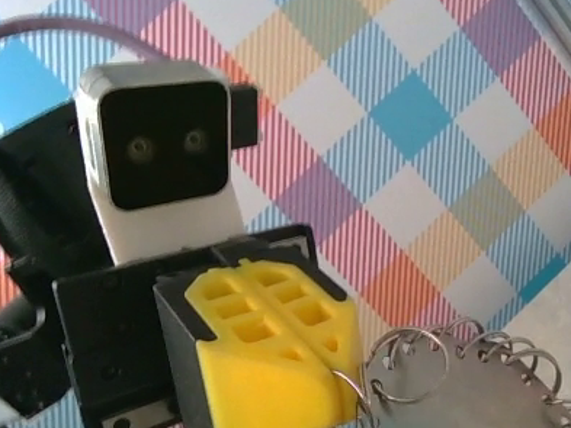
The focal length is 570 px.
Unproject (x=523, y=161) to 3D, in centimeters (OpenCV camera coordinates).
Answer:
(34.5, -7.6, 80.4)

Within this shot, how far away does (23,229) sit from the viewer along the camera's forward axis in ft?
0.854

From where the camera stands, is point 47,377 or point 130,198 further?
point 47,377

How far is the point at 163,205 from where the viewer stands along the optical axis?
198mm

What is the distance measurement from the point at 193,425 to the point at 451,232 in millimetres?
682

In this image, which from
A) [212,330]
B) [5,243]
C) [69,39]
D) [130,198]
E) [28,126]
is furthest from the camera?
[69,39]

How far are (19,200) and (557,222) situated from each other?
76.7 cm

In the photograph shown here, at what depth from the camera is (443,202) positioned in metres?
0.793

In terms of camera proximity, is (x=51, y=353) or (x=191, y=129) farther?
(x=51, y=353)

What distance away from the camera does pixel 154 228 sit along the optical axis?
0.667 feet

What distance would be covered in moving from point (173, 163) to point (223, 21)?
598 mm

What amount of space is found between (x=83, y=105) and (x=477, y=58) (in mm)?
710

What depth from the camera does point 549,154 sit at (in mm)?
808

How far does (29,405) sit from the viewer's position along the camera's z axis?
1.010 ft

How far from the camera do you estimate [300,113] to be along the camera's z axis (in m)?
0.763

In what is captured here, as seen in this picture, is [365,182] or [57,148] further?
[365,182]

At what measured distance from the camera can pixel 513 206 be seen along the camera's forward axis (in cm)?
80.8

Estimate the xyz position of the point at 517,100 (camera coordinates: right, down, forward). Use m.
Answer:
(0.330, -0.161, 0.796)

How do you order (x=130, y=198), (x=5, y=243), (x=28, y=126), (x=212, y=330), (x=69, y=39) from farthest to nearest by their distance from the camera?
1. (x=69, y=39)
2. (x=5, y=243)
3. (x=28, y=126)
4. (x=130, y=198)
5. (x=212, y=330)

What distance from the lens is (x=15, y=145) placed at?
0.817ft

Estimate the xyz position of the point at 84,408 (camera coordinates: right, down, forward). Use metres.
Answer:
(-0.066, 0.065, 0.191)

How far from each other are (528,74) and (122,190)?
0.750m

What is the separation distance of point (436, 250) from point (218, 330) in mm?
683
